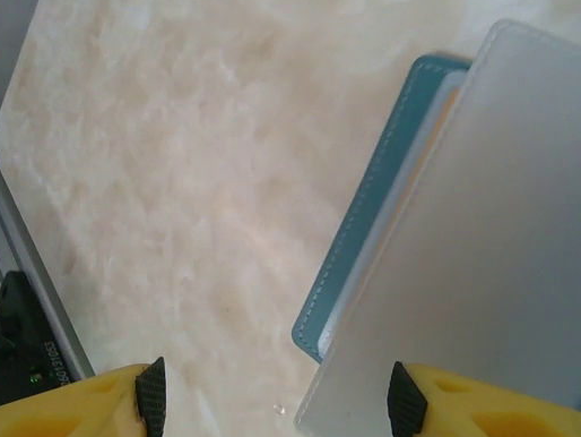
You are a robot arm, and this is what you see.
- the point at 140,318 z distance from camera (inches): 8.8
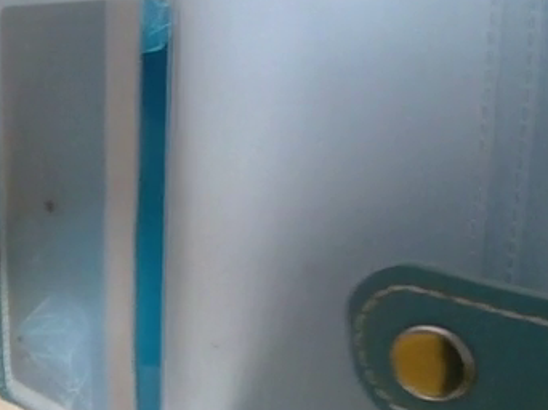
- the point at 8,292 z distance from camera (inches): 5.9
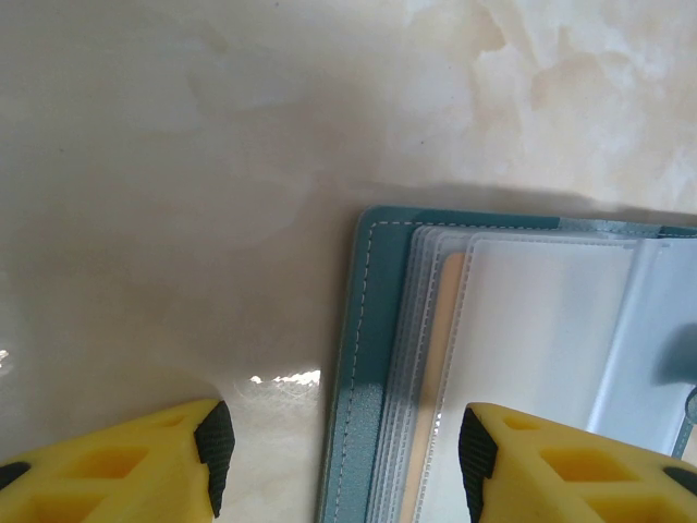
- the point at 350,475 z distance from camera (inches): 4.1
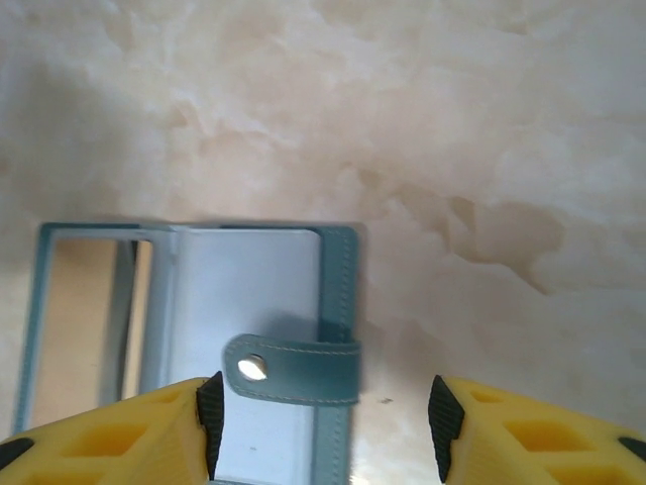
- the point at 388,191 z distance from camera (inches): 6.0
